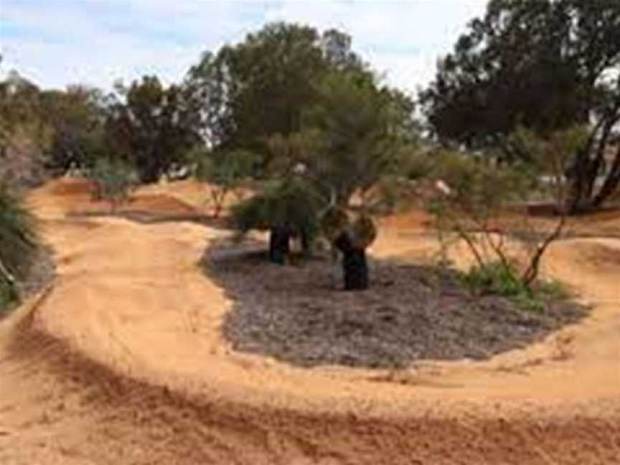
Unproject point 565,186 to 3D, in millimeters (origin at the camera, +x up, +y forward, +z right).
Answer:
(812, 24641, 4561)

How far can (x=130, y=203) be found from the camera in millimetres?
47219

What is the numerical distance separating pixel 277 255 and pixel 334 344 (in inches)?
327

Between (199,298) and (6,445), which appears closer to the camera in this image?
(6,445)

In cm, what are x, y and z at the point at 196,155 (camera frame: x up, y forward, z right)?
(243, 4350, -356)

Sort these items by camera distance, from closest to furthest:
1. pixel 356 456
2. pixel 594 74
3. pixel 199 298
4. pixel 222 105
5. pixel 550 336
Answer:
pixel 356 456 < pixel 550 336 < pixel 199 298 < pixel 594 74 < pixel 222 105

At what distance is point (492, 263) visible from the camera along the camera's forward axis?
19.0 metres

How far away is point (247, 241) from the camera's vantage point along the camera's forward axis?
2525 centimetres

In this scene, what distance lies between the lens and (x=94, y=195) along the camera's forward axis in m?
52.2

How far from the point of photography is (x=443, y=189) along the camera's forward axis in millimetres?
20672

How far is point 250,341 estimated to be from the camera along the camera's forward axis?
13359 mm

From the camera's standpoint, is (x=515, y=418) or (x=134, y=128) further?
(x=134, y=128)

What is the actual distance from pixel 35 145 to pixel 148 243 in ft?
43.0

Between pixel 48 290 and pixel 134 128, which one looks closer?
pixel 48 290

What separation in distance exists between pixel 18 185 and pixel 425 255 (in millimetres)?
6835

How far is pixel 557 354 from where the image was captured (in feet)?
42.1

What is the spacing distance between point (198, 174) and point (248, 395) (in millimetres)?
31131

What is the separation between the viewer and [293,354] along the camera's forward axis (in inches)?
495

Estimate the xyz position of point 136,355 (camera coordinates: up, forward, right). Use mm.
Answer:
(-1088, 12219, -1532)

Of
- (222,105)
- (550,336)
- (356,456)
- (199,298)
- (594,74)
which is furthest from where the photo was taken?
(222,105)

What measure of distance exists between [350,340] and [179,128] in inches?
1850

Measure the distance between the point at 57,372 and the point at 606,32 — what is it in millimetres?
28373

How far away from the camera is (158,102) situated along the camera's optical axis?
194 ft
